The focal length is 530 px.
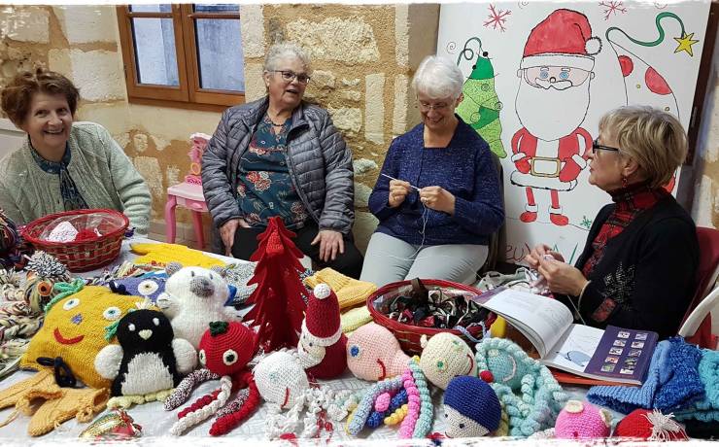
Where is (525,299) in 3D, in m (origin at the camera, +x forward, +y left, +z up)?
(1.29, -0.40, -0.19)

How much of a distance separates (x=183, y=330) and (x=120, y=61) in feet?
10.9

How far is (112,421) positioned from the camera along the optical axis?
39.1 inches

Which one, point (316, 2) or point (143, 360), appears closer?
point (143, 360)

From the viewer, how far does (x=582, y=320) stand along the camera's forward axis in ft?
4.90

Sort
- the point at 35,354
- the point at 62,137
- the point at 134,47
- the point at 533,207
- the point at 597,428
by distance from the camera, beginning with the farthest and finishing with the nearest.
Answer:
the point at 134,47 → the point at 533,207 → the point at 62,137 → the point at 35,354 → the point at 597,428

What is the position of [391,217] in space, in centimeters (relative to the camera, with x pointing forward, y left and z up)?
(237, -14, 3)

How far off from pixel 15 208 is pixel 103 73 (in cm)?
210

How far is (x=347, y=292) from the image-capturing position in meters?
1.48

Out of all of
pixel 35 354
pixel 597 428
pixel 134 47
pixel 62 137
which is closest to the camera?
pixel 597 428

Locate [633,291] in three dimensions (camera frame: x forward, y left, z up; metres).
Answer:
(1.44, -0.75, -0.18)

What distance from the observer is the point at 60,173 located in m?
2.11

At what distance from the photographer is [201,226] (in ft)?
11.3

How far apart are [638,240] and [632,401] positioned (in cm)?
57

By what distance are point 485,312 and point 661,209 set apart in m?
0.63

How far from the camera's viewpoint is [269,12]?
2.78 metres

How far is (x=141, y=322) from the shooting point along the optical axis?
111 centimetres

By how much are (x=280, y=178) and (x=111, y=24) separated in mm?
2194

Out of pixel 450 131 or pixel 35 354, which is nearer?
pixel 35 354

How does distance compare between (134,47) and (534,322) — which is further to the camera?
(134,47)

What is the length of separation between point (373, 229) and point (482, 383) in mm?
1930

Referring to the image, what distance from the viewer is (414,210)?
2.28 m

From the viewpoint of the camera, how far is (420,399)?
106 centimetres
